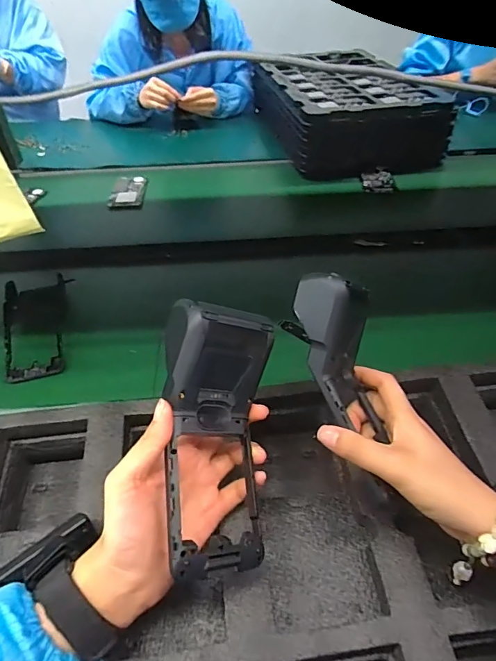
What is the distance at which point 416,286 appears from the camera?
737 mm

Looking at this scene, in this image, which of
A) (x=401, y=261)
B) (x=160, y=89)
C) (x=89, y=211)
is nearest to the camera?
(x=401, y=261)

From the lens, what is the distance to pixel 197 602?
33.7 cm

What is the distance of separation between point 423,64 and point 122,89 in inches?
33.24

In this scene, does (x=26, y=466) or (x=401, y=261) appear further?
(x=401, y=261)

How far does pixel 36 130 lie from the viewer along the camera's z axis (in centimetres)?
115.1

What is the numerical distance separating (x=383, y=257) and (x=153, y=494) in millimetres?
594

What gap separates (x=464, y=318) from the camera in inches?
27.11

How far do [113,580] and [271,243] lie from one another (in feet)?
1.96

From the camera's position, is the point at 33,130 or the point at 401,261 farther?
the point at 33,130

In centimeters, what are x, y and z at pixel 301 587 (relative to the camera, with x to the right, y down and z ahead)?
(4.2, 20.1, 34.2)

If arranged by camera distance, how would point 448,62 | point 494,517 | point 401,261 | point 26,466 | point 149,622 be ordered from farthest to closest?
point 448,62
point 401,261
point 26,466
point 149,622
point 494,517

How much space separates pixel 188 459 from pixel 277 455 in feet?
0.53

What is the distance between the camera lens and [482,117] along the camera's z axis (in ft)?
3.92

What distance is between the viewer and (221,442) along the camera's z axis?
356 millimetres

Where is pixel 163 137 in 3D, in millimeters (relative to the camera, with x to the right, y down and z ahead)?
(-217, -497, 1123)

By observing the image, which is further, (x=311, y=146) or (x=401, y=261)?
(x=311, y=146)

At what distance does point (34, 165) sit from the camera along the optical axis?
993 millimetres

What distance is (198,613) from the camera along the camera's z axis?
331 mm

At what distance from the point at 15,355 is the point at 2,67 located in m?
1.11

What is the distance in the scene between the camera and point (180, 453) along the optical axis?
12.75 inches

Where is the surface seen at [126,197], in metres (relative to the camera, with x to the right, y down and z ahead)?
(-0.245, -0.268, 0.879)

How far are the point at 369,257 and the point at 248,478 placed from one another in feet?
1.74
